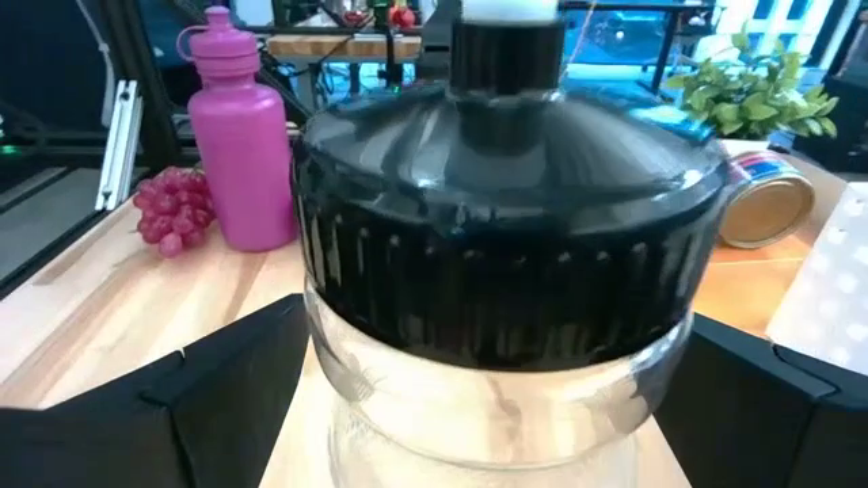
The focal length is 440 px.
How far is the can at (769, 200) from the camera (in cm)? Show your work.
Physical size ≈ 8.5 cm
Edge pixels: (763, 246), (776, 154)
Size in pixels = √((776 - 763)² + (246 - 154)²) = 93 px
Distance = focal length · physical size / size in pixels = 440 · 8.5 / 93 = 40.2 cm
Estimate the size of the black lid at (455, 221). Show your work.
Physical size ≈ 6.0 cm
Edge pixels: (296, 206), (711, 247)
Size in pixels = √((711 - 296)² + (247 - 206)²) = 417 px
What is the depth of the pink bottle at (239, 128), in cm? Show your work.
Physical size ≈ 7.0 cm
Edge pixels: (197, 140), (283, 117)
Size in pixels = √((283 - 197)² + (140 - 117)²) = 89 px
Distance = focal length · physical size / size in pixels = 440 · 7.0 / 89 = 34.6 cm
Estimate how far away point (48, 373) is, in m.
0.279
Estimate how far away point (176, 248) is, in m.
0.377
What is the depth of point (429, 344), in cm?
6.3
